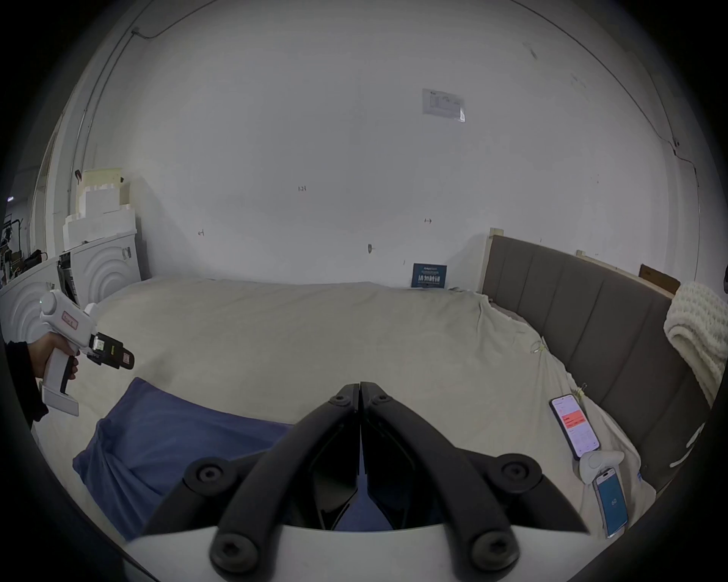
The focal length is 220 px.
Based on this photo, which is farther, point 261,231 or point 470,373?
point 261,231

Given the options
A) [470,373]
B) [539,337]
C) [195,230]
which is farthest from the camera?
[195,230]

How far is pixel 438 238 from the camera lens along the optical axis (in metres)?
1.010

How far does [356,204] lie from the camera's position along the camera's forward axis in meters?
0.963

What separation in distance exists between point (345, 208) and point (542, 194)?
1.141 metres

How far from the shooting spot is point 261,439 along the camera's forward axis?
27.1 centimetres

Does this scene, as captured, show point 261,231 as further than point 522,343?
Yes

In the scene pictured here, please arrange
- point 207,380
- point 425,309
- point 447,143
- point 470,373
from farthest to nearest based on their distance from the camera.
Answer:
point 447,143 > point 425,309 > point 470,373 > point 207,380

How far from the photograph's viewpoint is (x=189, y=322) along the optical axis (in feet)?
1.871

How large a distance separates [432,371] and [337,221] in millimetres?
797

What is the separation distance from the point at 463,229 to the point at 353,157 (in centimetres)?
64.6

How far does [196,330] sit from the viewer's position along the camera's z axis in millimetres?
537

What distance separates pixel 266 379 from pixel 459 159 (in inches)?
46.25

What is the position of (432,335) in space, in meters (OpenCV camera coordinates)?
(0.198, 0.128, 0.603)

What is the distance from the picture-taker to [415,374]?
451 millimetres

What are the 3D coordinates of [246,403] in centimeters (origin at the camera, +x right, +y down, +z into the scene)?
(-22.6, 21.5, 33.8)

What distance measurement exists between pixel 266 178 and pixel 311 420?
1.145m

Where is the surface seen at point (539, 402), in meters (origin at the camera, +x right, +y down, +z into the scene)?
(0.379, 0.240, 0.324)

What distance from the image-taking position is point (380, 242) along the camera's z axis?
102.4 centimetres

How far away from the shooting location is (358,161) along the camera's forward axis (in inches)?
35.13

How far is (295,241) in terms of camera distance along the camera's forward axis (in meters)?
1.023

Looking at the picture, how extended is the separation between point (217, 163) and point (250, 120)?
29.7 cm

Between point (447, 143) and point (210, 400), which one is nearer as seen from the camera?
point (210, 400)
